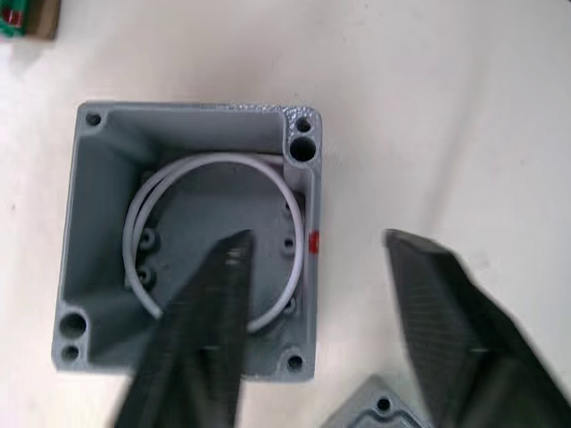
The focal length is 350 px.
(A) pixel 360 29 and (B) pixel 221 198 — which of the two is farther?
(A) pixel 360 29

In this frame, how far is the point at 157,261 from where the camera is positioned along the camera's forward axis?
122 mm

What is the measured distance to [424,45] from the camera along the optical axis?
0.162 metres

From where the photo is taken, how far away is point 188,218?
0.125 metres

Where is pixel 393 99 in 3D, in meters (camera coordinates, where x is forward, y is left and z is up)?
(0.159, -0.049, 0.052)

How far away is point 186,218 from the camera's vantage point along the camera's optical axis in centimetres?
12.5

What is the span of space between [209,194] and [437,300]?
3.32 inches

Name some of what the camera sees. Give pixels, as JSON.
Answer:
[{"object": "white ring", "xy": [218, 237]}]

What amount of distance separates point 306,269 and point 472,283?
0.054 meters

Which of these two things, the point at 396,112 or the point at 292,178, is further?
the point at 396,112

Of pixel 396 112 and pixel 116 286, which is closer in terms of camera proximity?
pixel 116 286

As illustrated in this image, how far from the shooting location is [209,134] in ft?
0.374

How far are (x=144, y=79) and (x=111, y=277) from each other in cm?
9.2

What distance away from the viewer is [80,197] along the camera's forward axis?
10.1 centimetres

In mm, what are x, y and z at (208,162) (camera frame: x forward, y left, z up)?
(124, 27, 18)

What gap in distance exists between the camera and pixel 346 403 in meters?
0.135

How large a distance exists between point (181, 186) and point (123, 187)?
0.76 inches

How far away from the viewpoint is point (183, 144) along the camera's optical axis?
12.2 centimetres
